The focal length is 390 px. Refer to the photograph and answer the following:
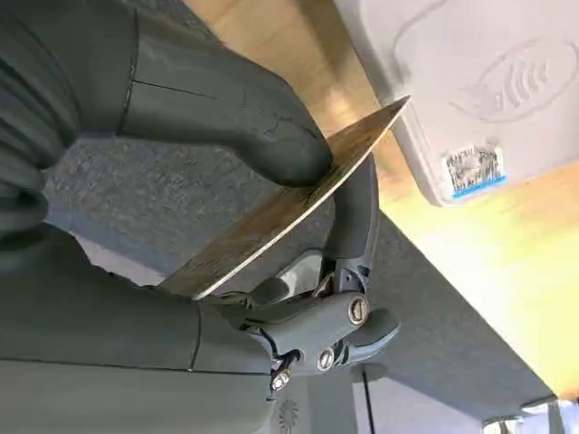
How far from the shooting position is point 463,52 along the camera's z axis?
116mm

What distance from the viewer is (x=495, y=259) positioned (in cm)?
24.2

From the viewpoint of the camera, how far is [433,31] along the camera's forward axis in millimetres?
113

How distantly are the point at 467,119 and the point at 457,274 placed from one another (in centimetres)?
14.9

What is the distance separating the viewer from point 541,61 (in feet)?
0.384

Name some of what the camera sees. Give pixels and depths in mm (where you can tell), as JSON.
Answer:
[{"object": "card", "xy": [283, 212]}, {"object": "sensor", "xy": [510, 80], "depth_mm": 122}]

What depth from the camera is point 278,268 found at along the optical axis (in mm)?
1521

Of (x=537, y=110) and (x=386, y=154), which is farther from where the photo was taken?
(x=386, y=154)

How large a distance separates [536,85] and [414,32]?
4.6 cm

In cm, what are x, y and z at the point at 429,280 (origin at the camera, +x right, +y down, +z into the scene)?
(60.1, 27.4, 164.1)

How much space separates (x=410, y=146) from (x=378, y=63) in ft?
0.114

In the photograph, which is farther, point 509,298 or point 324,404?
point 324,404

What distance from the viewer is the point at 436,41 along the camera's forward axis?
11.5cm

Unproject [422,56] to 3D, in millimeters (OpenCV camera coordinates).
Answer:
(41, -50, 118)

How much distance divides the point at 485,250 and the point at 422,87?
0.148 m

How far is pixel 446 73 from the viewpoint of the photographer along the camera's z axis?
0.397 ft

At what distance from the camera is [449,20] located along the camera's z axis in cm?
11.0

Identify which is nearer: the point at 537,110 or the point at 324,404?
the point at 537,110
